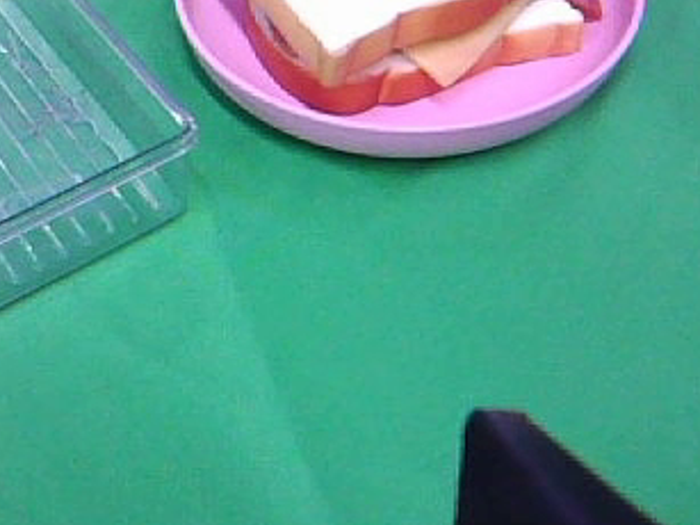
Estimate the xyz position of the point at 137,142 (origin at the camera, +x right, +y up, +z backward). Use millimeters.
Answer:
(-91, 51, -474)

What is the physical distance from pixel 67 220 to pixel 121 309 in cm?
4.1

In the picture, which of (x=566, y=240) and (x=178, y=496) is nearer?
(x=178, y=496)

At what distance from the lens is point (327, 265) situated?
44.9cm

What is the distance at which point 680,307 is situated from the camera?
17.53 inches

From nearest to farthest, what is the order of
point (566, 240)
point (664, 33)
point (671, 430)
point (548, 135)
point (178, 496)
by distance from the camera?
point (178, 496) → point (671, 430) → point (566, 240) → point (548, 135) → point (664, 33)

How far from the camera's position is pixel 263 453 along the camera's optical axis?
15.67 inches

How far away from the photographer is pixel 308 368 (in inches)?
16.52

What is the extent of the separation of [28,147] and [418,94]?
174mm

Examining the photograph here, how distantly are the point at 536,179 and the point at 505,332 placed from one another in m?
0.079

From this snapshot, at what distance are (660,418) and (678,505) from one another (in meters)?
0.032

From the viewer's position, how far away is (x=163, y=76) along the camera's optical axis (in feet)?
1.676

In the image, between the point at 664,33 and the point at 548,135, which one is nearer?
the point at 548,135

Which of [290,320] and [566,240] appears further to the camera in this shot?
[566,240]

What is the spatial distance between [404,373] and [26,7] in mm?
262

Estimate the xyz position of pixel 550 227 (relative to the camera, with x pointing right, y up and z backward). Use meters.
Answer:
(0.080, 0.015, -0.466)

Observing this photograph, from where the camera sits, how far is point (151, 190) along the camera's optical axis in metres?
0.435

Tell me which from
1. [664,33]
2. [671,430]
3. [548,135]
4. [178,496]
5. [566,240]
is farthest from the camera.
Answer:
[664,33]

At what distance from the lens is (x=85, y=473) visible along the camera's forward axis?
389 millimetres

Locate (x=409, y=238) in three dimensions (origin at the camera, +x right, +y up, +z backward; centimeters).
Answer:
(2.4, 1.0, -45.9)

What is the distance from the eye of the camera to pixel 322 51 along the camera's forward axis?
1.505ft

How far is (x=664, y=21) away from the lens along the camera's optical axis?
1.789ft
